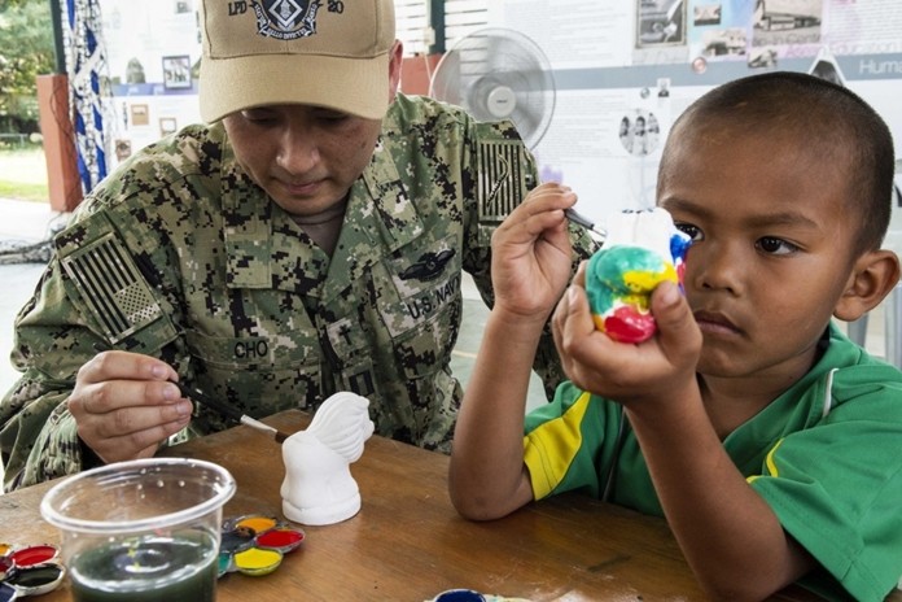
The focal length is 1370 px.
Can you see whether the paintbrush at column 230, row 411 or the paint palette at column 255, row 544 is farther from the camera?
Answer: the paintbrush
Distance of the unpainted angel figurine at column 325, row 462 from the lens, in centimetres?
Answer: 96.8 cm
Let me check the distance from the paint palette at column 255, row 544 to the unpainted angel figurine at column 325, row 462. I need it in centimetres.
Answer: 8.0 cm
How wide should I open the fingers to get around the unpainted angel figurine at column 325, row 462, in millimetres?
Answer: 59 mm
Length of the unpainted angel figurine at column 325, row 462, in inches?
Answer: 3.9 in
